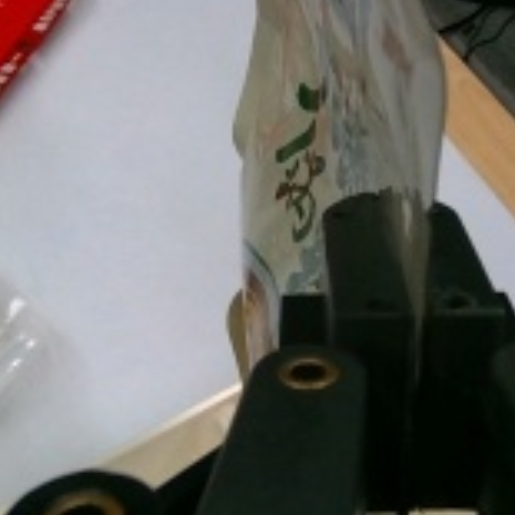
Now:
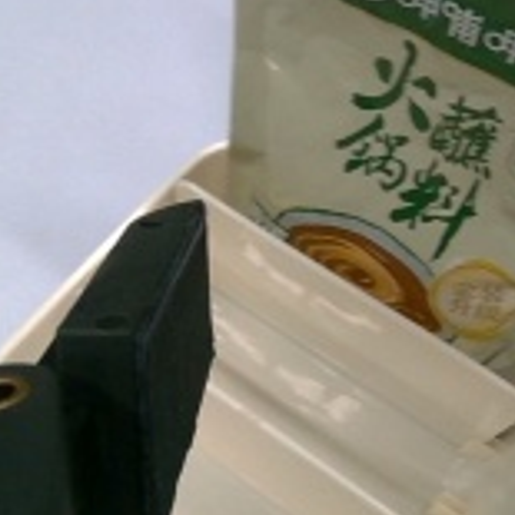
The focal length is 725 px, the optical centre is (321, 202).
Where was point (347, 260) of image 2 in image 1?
hidden
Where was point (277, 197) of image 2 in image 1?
hidden
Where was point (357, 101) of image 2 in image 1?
hidden
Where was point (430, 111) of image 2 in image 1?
out of view
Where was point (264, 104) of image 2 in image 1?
hidden
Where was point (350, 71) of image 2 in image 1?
hidden
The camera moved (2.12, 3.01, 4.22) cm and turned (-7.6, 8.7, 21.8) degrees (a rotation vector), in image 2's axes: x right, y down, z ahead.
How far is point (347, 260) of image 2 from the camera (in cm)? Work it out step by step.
Same point in image 1: hidden, so can't triangulate
Depth ≈ 23.9 cm
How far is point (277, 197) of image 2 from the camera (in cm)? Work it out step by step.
Same point in image 1: hidden, so can't triangulate
Depth ≈ 24.3 cm
